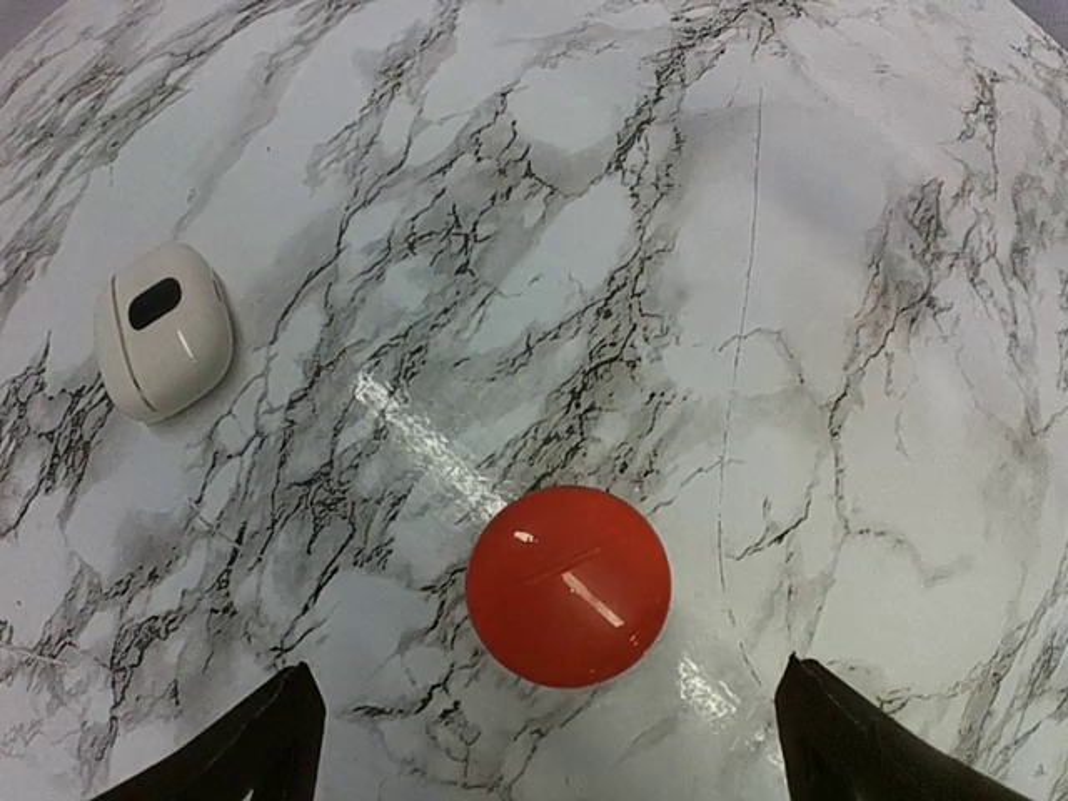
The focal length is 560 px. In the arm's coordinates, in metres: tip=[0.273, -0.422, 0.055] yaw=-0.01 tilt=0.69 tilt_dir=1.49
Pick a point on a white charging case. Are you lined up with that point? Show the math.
White charging case: at (164, 334)
Going straight down, the gripper lands at: (542, 675)
Error right in the image ≈ -0.105 m
Error up in the image ≈ 0.084 m
Image right, in the arm's axes = (cos(yaw), sin(yaw)) = (cos(-0.01), sin(-0.01)) = (1.000, -0.010)
Image up, in the arm's axes = (-sin(yaw), cos(yaw)) = (0.010, 1.000)
Move = error right × image right + error up × image up = -0.105 × (1.000, -0.010) + 0.084 × (0.010, 1.000) = (-0.104, 0.085) m
New position = tip + move = (0.273, -0.422) + (-0.104, 0.085) = (0.169, -0.337) m
Length of the move = √((-0.104)² + 0.085²) = 0.134 m
Lined up (within 0.02 m)? 0.134 ≥ 0.02, so no
